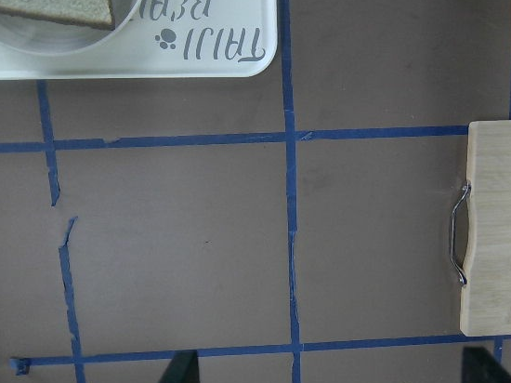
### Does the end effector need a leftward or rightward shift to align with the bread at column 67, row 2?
left

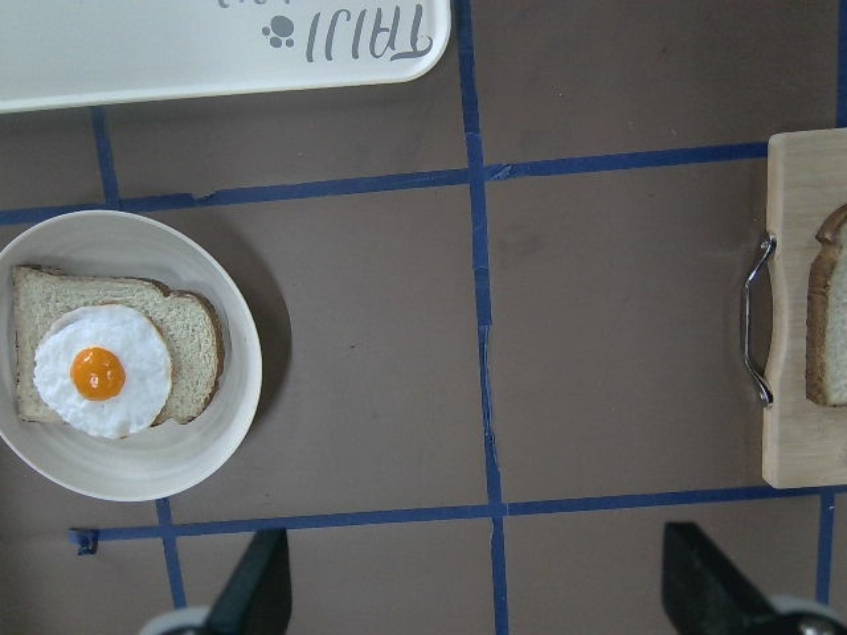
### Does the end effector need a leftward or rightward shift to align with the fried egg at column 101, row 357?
left

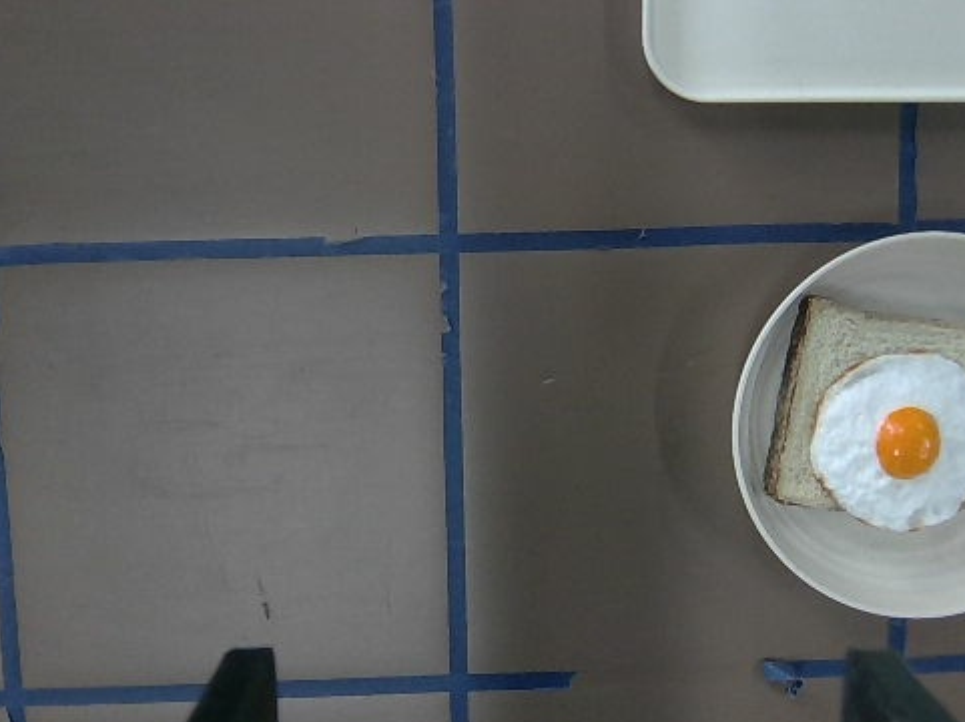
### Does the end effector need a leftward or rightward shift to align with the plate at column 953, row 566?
right

